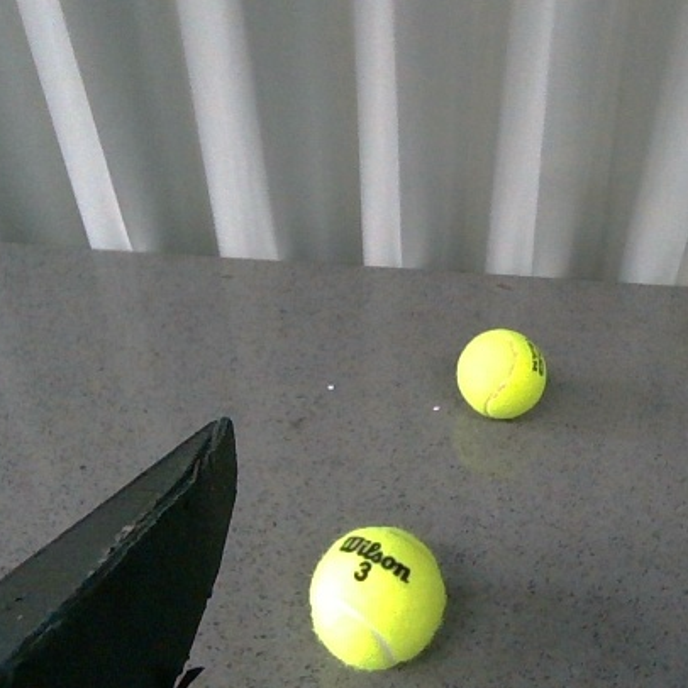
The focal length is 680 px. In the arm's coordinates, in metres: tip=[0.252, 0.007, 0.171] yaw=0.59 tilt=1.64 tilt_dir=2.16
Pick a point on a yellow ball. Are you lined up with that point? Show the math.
Yellow ball: pixel (375, 585)
Spot straight below the gripper: below the image
Gap right in the image ≈ -0.036 m
Gap up in the image ≈ 0.151 m
Image right, in the arm's axes = (cos(yaw), sin(yaw)) = (cos(0.59), sin(0.59)) = (0.831, 0.556)
Image up, in the arm's axes = (-sin(yaw), cos(yaw)) = (-0.556, 0.831)
Move = gap right × image right + gap up × image up = -0.036 × (0.831, 0.556) + 0.151 × (-0.556, 0.831) = (-0.114, 0.105) m
Target = tip + move = (0.252, 0.007) + (-0.114, 0.105) = (0.138, 0.112) m
Length of the move = √((-0.114)² + 0.105²) = 0.155 m
Lined up (within 0.02 m)? 0.155 ≥ 0.02, so no
